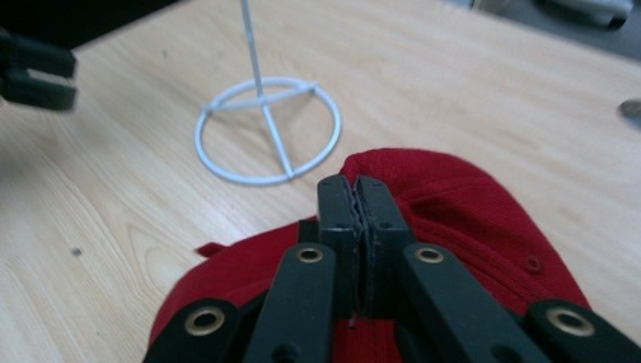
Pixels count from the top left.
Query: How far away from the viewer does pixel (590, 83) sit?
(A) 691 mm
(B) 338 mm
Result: B
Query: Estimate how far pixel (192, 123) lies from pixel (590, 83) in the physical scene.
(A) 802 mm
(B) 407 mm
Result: B
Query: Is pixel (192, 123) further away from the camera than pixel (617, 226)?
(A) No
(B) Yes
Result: B
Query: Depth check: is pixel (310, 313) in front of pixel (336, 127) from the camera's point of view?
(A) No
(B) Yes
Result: B
